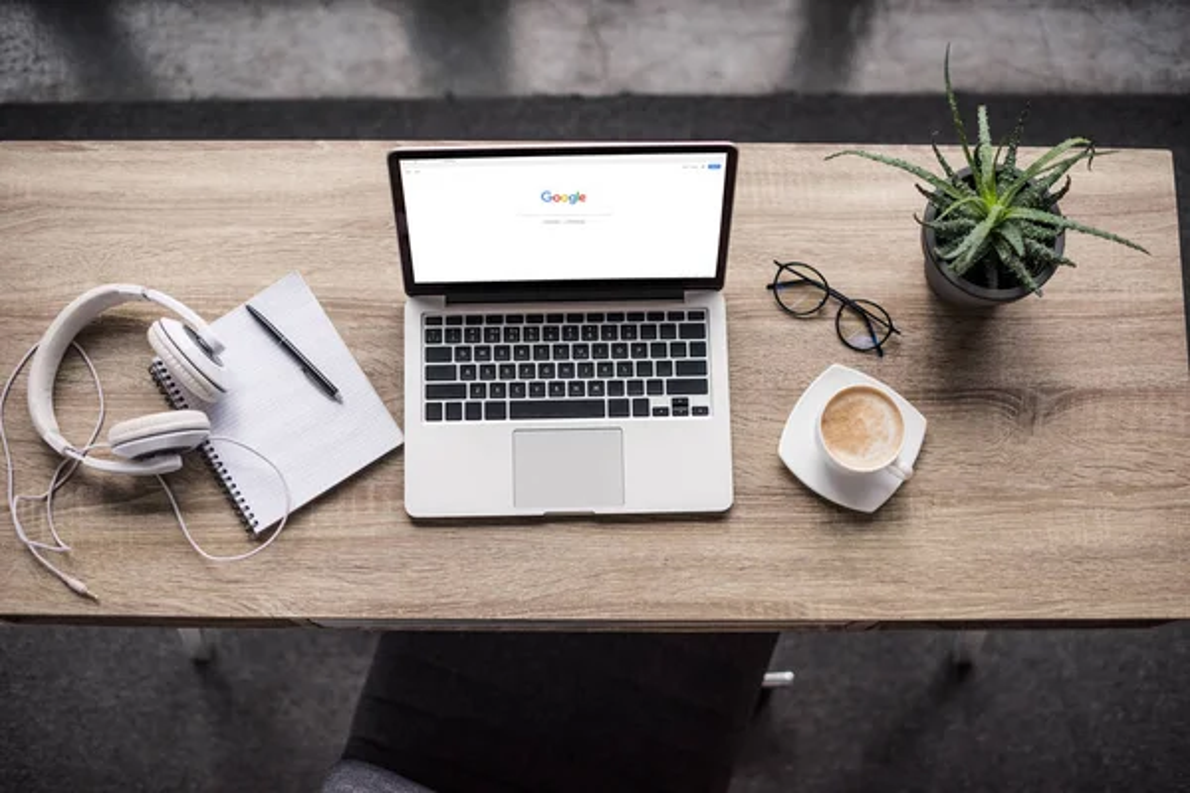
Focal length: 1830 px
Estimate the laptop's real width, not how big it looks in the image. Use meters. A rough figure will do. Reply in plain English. The true width of the laptop is 0.3 metres.
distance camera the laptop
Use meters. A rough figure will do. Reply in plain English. The photo places the laptop at a depth of 1.7 metres.
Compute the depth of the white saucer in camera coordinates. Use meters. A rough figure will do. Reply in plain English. The white saucer is at a depth of 1.7 metres.
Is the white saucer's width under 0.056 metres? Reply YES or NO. NO
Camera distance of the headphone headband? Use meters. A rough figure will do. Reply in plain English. The depth of the headphone headband is 1.7 metres.
